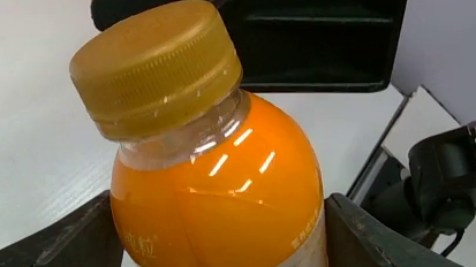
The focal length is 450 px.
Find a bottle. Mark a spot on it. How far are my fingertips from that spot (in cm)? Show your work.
Where the fingertips would meet: pixel (226, 199), depth ~ 14.9 cm
Bottle: pixel (216, 189), depth ~ 10.6 cm
Forward = object depth - fingertip depth = 10.6 - 14.9 = -4.3 cm
Right of the fingertips ~ -0.1 cm
Down from the fingertips ~ -0.7 cm
Straight-line distance = sqrt(forward**2 + right**2 + down**2) = sqrt((-4.3)**2 + (-0.1)**2 + (-0.7)**2) = 4.4 cm
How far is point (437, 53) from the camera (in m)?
0.687
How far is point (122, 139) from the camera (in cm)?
10.6
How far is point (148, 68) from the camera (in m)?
0.095
